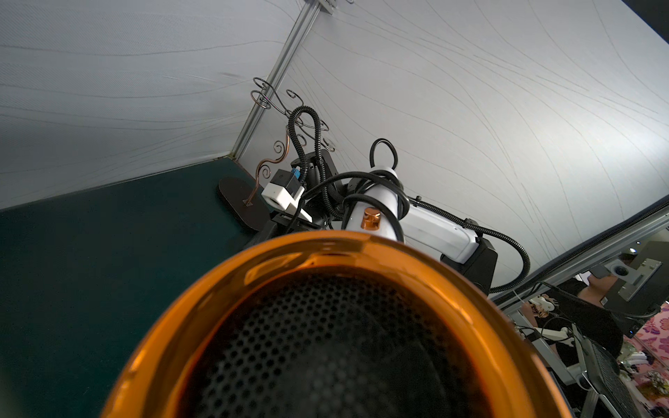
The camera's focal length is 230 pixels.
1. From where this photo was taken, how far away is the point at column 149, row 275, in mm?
459 millimetres.
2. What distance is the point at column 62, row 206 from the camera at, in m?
0.444 metres.
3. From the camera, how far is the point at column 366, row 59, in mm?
690 millimetres.
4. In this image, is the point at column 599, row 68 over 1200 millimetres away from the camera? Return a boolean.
False
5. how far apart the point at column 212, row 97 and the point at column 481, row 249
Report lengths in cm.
70.6 centimetres.
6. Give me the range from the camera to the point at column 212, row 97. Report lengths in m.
0.628 metres.
